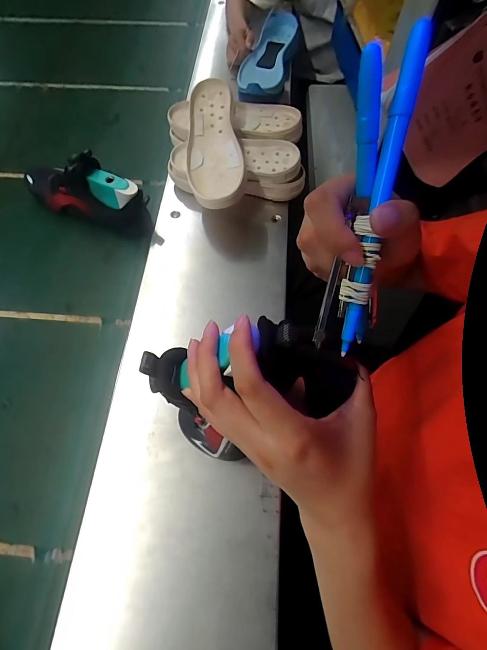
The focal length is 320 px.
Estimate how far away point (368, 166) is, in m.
0.167
